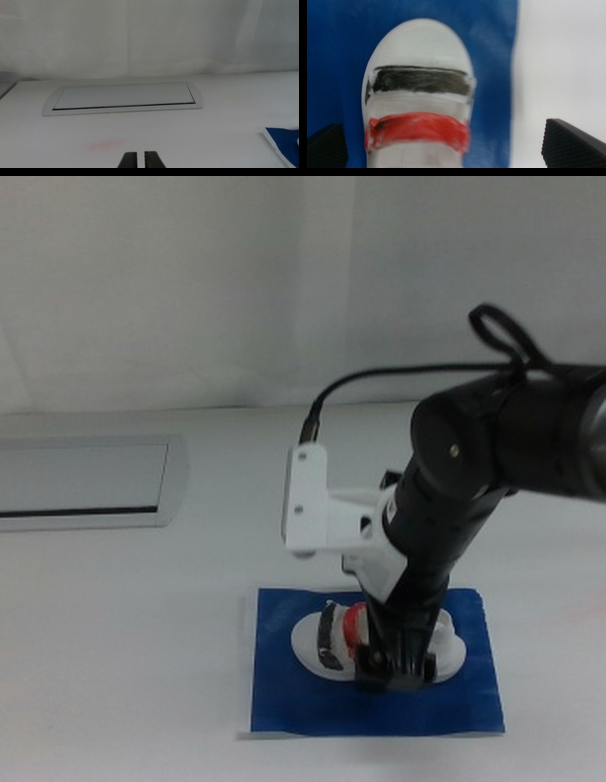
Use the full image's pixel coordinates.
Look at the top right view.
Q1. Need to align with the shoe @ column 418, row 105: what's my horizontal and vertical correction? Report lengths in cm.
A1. 1.6 left and 1.5 up

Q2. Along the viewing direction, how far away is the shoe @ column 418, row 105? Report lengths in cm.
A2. 12.0

